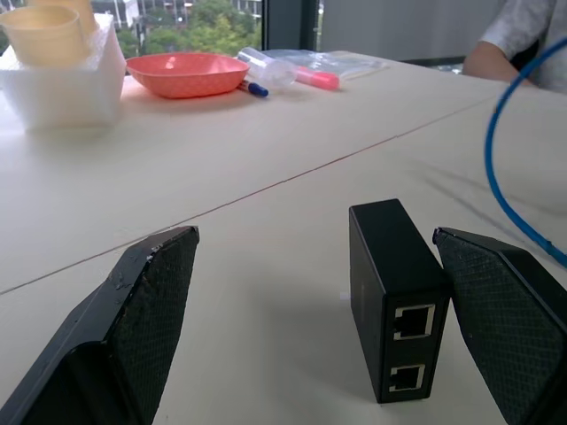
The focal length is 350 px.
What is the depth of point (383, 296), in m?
0.097
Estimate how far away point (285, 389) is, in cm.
12.9
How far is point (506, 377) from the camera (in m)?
0.069
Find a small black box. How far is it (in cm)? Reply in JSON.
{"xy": [391, 297], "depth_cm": 9.6}
